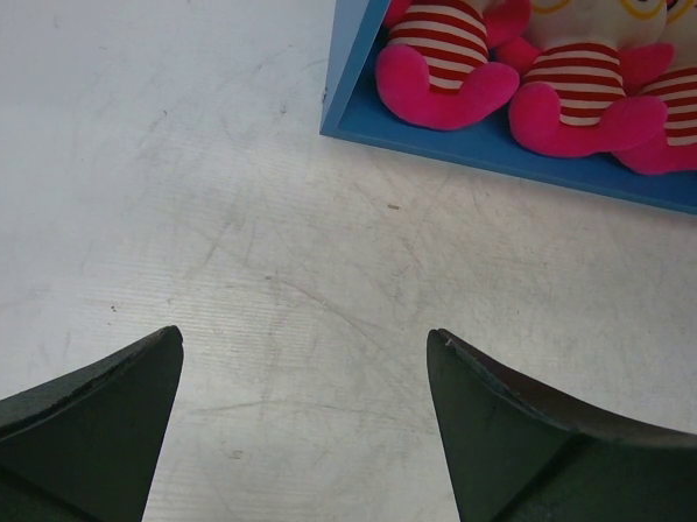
If the arm carries something sideways from the doll @ (671,150) to the toy @ (438,82), which direction does it move across the picture, right or left?
=> left
If the image were rotated by 180 degrees, would the doll @ (671,150) lie to the left or right of the toy @ (438,82)?
=> left
